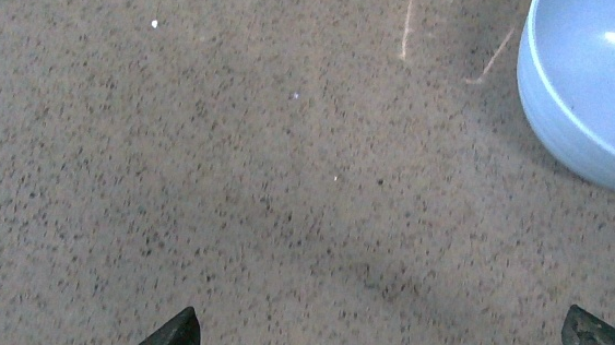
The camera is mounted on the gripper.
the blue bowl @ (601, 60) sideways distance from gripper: right 146mm
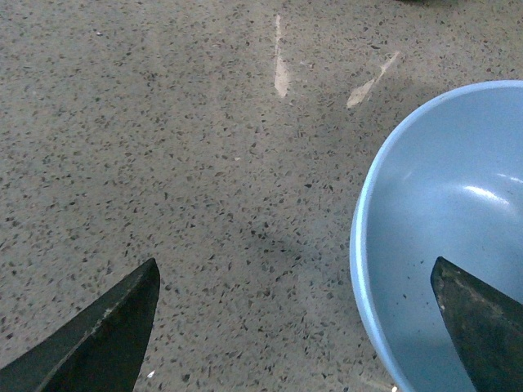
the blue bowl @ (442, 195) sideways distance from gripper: right 83mm
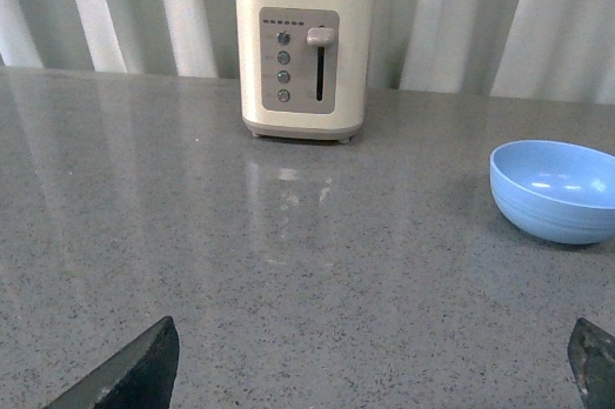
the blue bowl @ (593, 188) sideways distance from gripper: right 241mm
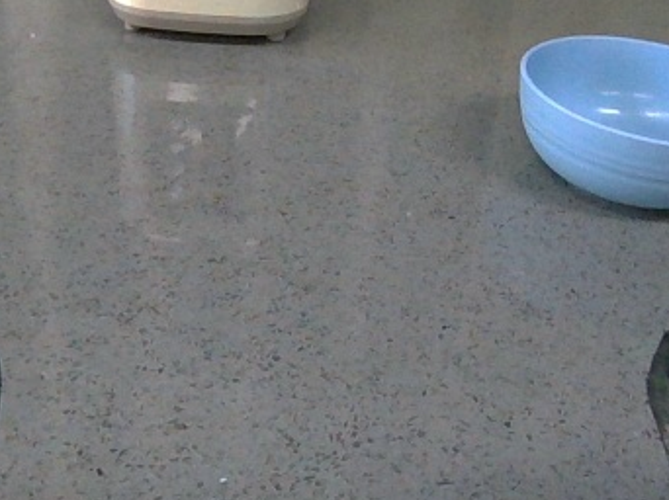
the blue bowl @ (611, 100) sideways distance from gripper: right 209mm
